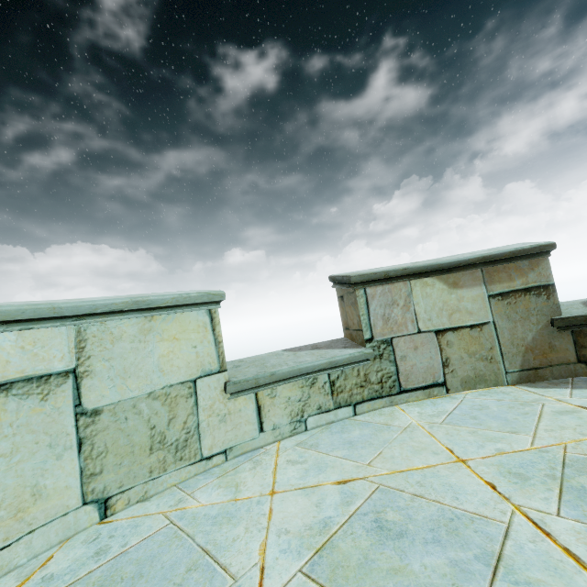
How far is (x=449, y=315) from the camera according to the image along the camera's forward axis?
128 inches

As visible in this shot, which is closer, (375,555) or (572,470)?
(375,555)

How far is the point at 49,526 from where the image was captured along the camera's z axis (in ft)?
5.64

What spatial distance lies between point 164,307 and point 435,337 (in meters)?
2.74

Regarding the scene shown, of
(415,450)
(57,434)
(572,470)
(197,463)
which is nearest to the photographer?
(572,470)

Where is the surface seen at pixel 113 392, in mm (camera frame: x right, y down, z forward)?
(-1258, 688, 2049)

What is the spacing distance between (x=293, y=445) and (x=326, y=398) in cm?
57

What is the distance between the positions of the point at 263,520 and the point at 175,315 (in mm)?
1546

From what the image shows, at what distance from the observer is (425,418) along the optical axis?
2645 mm

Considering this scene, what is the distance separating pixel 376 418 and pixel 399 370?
0.60 m

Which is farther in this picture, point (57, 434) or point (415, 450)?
point (415, 450)

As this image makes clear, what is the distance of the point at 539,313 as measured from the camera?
3.12 metres

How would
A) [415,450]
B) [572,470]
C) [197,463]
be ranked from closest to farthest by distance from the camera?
1. [572,470]
2. [415,450]
3. [197,463]

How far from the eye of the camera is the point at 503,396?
285 centimetres

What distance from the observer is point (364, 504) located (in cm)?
163

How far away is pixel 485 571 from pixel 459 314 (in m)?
2.52

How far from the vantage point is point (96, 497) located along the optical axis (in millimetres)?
1904

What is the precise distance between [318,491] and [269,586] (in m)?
0.66

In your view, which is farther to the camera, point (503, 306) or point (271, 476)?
point (503, 306)

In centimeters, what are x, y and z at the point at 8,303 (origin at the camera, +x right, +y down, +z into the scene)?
(-190, 6, 196)

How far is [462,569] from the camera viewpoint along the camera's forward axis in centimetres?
116

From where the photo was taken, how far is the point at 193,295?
2.43 metres

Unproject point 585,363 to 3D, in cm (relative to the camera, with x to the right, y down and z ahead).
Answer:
(301, 72, 302)
